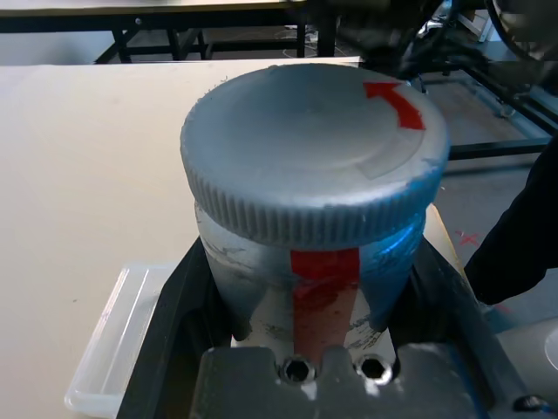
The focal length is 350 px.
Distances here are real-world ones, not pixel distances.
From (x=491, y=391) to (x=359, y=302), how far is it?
29 millimetres

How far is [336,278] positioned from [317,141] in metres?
0.028

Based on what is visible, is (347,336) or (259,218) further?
(347,336)

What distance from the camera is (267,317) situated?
81 millimetres

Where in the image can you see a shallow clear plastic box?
(117, 340)

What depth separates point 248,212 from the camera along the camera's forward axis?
0.208 ft

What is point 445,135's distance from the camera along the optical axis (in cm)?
6.7

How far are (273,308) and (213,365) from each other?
0.066 feet

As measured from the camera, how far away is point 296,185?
0.062 metres

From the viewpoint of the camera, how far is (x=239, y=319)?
89 mm

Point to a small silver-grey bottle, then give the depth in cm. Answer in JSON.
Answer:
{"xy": [315, 288], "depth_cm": 7.3}

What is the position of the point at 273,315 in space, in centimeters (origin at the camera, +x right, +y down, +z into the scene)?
(-0.1, 2.4, 8.0)

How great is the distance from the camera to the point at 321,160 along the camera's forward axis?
0.216ft

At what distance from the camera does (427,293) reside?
8.4cm

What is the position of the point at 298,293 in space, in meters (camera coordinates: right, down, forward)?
(0.004, 0.018, 0.074)

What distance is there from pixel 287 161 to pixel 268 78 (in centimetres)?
2.9

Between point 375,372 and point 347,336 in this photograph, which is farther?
point 347,336

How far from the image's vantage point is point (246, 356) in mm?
62
